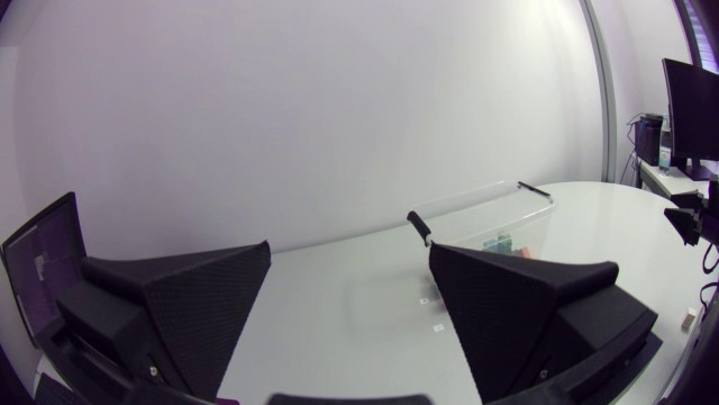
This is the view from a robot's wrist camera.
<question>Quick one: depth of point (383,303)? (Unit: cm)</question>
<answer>50.2 cm</answer>
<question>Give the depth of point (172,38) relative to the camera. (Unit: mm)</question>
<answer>611 mm</answer>
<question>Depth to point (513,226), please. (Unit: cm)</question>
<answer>35.6 cm</answer>
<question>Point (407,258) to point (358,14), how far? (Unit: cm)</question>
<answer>73.2 cm</answer>
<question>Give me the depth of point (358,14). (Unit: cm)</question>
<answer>66.2 cm</answer>
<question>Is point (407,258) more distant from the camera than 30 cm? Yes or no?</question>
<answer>Yes</answer>
